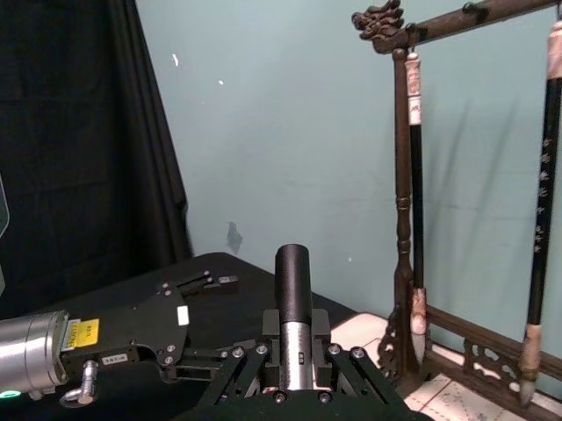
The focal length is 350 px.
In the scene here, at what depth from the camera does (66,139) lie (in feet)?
2.598

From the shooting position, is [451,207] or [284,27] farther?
[284,27]

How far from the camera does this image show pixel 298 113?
52.7cm

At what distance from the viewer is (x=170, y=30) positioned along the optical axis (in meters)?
0.780

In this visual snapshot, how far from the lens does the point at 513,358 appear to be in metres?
0.247

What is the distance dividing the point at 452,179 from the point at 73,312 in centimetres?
63.2

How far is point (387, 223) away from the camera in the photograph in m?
0.444

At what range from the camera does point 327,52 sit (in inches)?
18.02

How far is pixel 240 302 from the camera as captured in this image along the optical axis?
0.577 meters

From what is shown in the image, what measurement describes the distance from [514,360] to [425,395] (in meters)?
0.123

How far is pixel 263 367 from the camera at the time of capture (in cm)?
14.0

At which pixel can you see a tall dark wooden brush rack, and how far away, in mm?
(406, 220), 297 mm

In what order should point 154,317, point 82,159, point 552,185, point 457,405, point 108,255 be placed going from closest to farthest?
point 552,185 → point 154,317 → point 457,405 → point 82,159 → point 108,255

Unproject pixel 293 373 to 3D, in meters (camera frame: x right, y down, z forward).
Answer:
(0.006, 0.068, 0.144)

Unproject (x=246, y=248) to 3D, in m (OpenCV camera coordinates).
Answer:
(-0.071, 0.082, 0.753)

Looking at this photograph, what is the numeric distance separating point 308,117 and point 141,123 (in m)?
0.517

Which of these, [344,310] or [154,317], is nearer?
[154,317]

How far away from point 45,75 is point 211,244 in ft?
1.737
